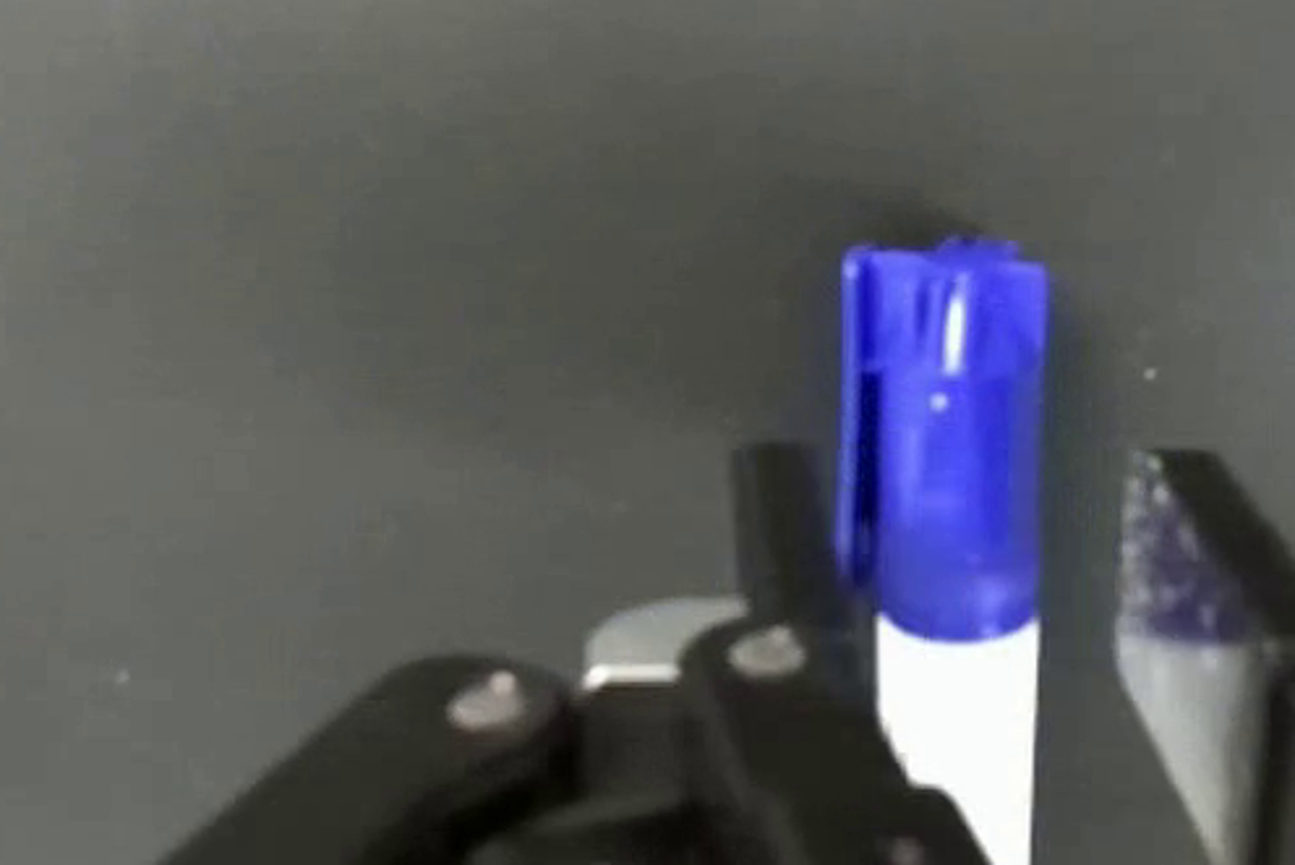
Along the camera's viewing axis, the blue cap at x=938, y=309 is 7.0 inches out.
